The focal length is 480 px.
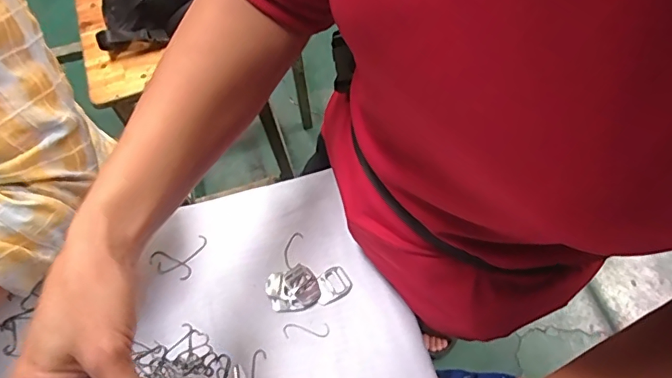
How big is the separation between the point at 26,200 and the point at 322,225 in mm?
267

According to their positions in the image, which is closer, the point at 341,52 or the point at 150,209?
the point at 150,209

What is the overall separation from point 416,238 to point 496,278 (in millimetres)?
66

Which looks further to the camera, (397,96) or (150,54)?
(150,54)

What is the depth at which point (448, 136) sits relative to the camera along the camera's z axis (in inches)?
8.93

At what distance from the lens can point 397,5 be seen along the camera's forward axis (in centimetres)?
20.5

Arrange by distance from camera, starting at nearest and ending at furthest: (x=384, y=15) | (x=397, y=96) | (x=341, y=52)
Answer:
(x=384, y=15) < (x=397, y=96) < (x=341, y=52)

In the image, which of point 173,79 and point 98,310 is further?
point 173,79

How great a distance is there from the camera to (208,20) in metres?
0.312

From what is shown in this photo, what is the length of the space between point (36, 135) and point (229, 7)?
0.153 m

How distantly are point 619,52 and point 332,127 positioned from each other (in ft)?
1.014

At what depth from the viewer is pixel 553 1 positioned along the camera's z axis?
0.551ft

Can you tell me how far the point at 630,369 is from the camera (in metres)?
0.250

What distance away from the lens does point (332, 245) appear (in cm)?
49.1

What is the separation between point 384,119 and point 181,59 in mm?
138

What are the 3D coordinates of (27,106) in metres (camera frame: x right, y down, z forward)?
(-0.199, -0.053, 0.310)

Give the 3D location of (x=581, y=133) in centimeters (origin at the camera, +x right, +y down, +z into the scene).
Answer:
(9.0, -2.0, 17.5)

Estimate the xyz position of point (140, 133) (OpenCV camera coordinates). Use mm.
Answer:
(-118, -33, 290)

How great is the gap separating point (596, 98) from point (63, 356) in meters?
0.268

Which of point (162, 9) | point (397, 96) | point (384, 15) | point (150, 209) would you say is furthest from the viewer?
point (162, 9)

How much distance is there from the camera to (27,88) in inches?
12.30

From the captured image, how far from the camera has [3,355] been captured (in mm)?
467

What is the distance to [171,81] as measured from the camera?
0.988 ft
